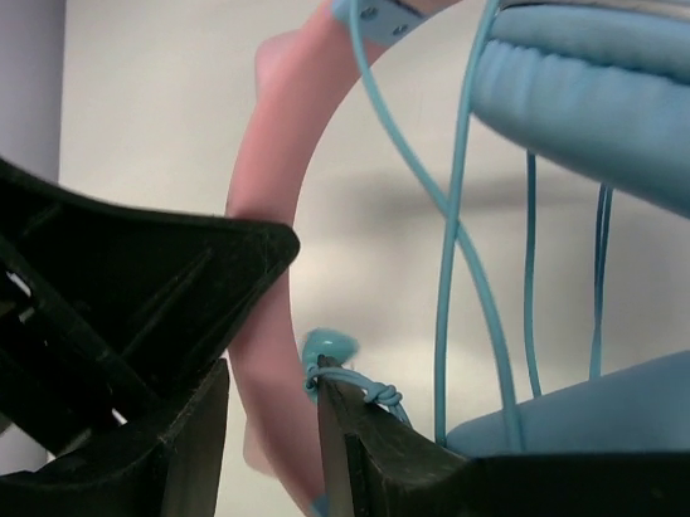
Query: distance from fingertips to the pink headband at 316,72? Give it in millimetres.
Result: 91
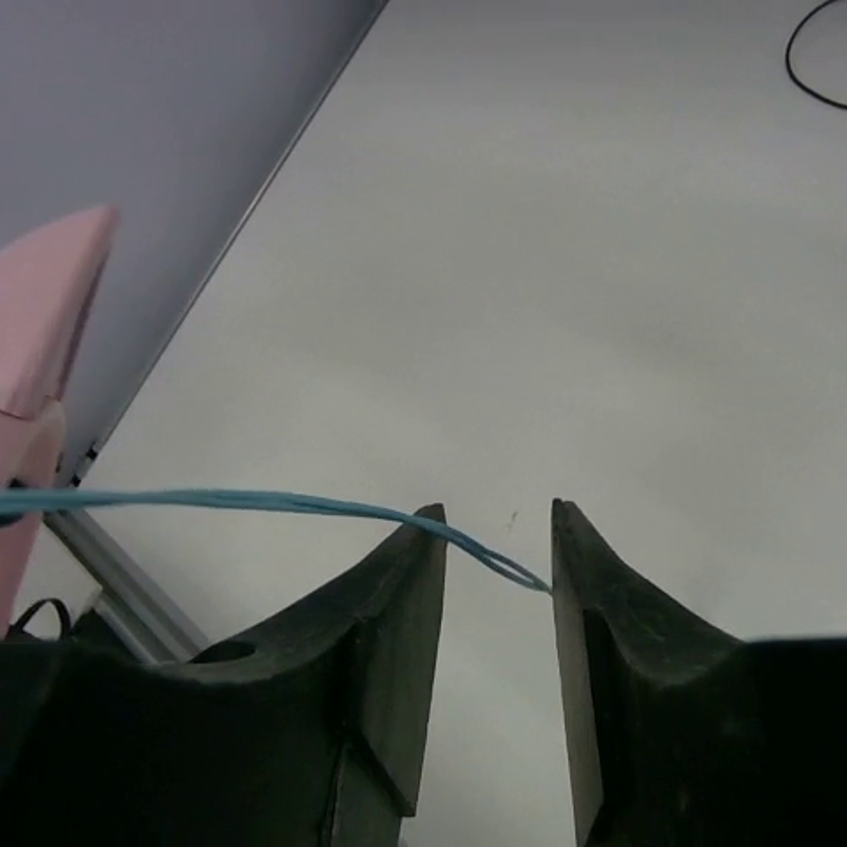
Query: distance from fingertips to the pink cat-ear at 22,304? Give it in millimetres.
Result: 99
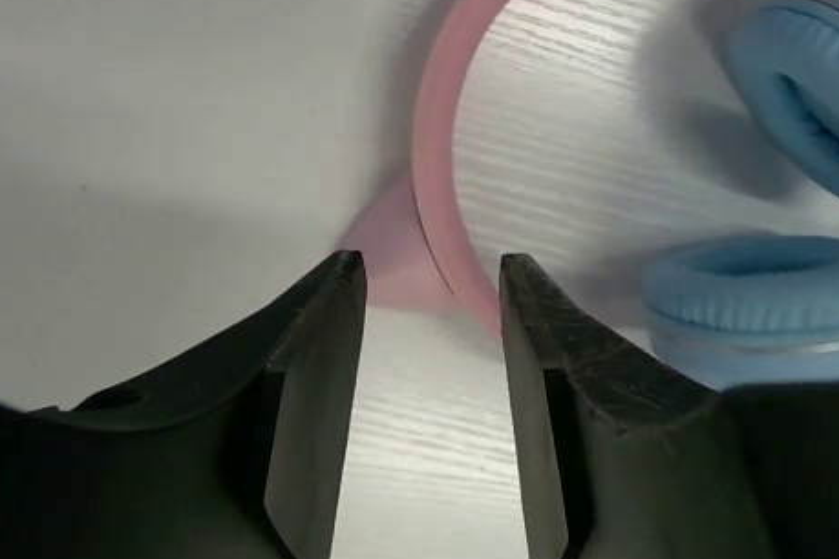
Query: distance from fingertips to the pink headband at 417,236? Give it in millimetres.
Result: 93
